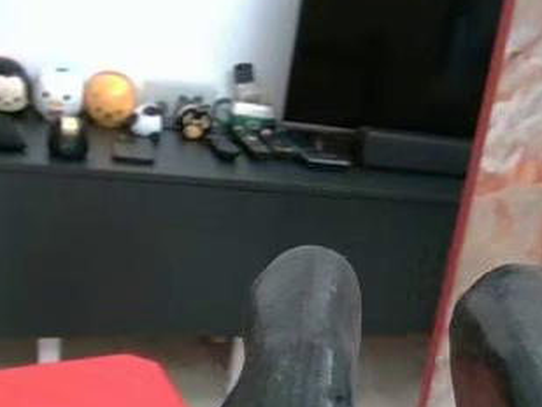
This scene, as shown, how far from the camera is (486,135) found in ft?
2.506

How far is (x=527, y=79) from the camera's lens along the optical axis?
2.500 ft

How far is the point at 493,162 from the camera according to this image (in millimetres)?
775

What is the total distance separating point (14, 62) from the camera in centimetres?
150.5

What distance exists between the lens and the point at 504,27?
745mm

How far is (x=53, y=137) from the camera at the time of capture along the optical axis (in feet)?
4.204

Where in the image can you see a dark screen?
(404,9)

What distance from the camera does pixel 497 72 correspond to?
2.467 ft
